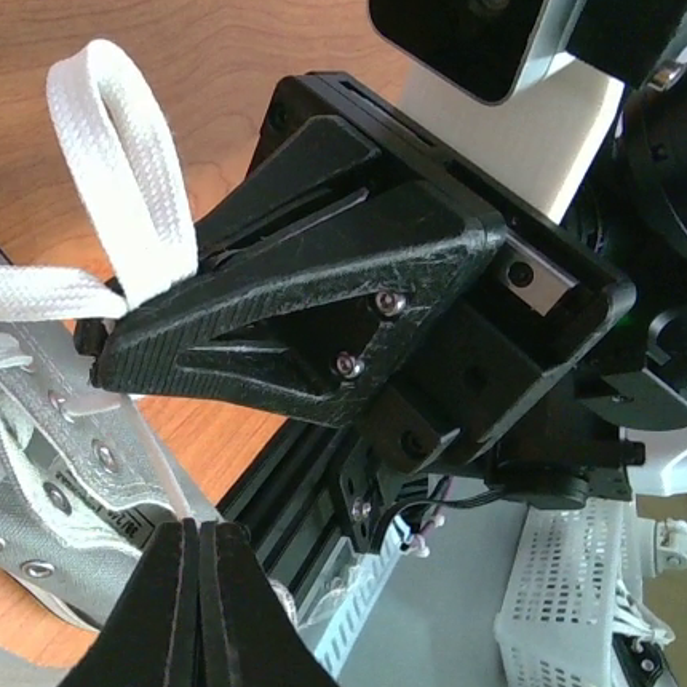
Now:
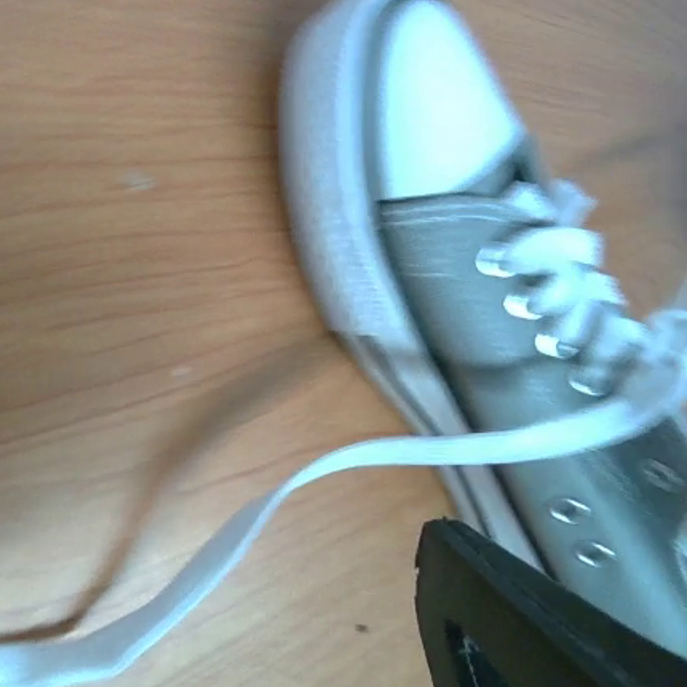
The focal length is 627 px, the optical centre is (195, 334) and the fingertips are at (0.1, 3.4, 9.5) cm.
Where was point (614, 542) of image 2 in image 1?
[47, 555]
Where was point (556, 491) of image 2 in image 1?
out of view
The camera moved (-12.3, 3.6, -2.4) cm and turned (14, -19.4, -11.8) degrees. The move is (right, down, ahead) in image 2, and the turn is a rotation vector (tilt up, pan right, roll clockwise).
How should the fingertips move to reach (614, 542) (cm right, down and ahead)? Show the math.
In image 1: (47, 555)
Lens distortion: small
Without the rotation = (47, 555) rotated by (-14, 19.4, 11.8) degrees = (195, 718)
Parallax in x = 195 − 614 = -419 px
Pixels from centre = 195 − 195 = 0 px
Depth = (focal length × move right − pixels from centre × move ahead) / parallax = (627 × (-12.3) − 0 × (-2.4)) / (-419) = (-7712.1 − 0) / (-419) = -7712.1 / (-419) = 18.4 cm
Right of the camera ≈ 12.5 cm
Down from the camera ≈ 6.2 cm
From the fingertips = (right, down, depth) − fingertips = (12.5, 6.2, 18.4) − (0.1, 3.4, 9.5) = (12.4, 2.8, 8.9) cm
Is that point where the fingertips would close? no
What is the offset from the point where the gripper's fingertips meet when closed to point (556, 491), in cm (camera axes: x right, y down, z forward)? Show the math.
In image 1: out of view, so can't triangulate
Estimated depth ≈ 17.9 cm
Right of the camera = (x − centre x) × depth / focal length = (556 − 195) × 17.9 / 627 = 10.3 cm
Down from the camera = (y − centre y) × depth / focal length = (491 − 334) × 17.9 / 627 = 4.5 cm
From the fingertips = (right, down, depth) − fingertips = (10.3, 4.5, 17.9) − (0.1, 3.4, 9.5) = (10.2, 1.1, 8.4) cm
Is that point where the fingertips would close? no
